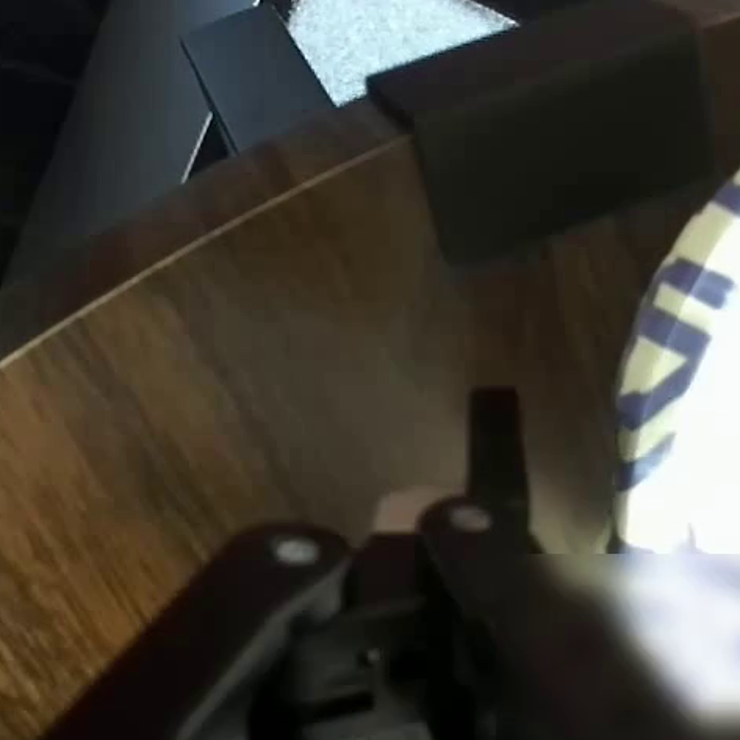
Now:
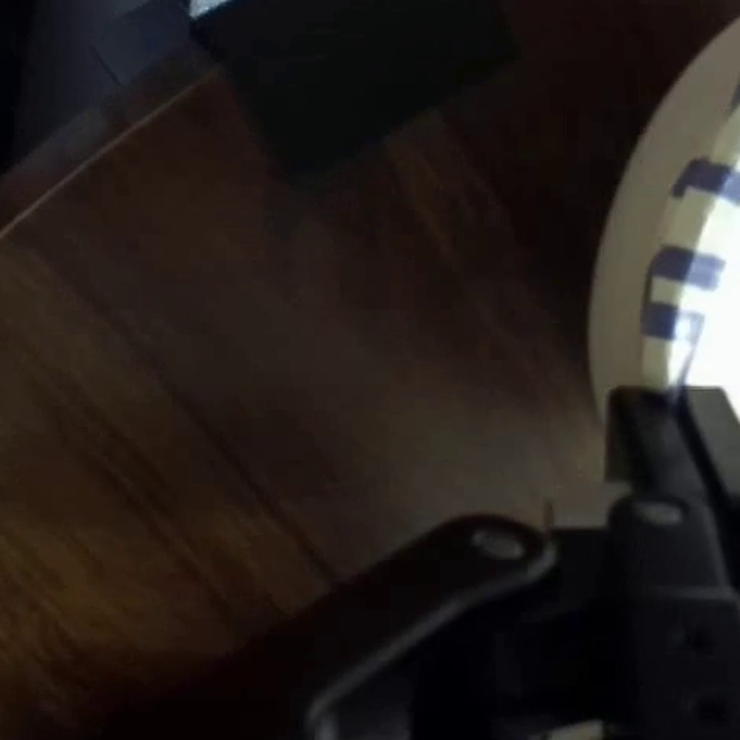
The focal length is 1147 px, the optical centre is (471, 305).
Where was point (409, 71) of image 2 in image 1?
[593, 171]
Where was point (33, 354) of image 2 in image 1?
[140, 409]
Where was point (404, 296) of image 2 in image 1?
[534, 404]
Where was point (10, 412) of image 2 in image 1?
[102, 467]
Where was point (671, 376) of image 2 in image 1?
moved
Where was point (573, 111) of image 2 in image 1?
out of view
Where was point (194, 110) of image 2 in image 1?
[365, 177]
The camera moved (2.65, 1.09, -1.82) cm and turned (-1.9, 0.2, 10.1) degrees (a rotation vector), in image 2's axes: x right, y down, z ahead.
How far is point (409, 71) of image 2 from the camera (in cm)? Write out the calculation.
In image 1: (593, 171)
Lens distortion: small
With the camera's turn undone = (593, 171) rotated by (1.9, -0.2, -10.1) degrees = (561, 113)
Shift in x = 561 - 409 = 152 px
Pixels from centre = 561 - 471 = 90 px
Depth = (focal length × move right - pixels from centre × move ahead) / shift = (1147 × 2.65 - 90 × (-1.82)) / 152 = (3039.55 - (-163.8)) / 152 = 3203.35 / 152 = 21.1 cm
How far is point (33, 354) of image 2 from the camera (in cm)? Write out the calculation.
In image 1: (140, 409)
Lens distortion: small
With the camera's turn undone = (140, 409) rotated by (1.9, -0.2, -10.1) degrees = (157, 428)
Shift in x = 157 - 33 = 124 px
Pixels from centre = 157 - 471 = -314 px
Depth = (focal length × move right - pixels from centre × move ahead) / shift = (1147 × 2.65 - (-314) × (-1.82)) / 124 = (3039.55 - 571.48) / 124 = 2468.07 / 124 = 19.9 cm
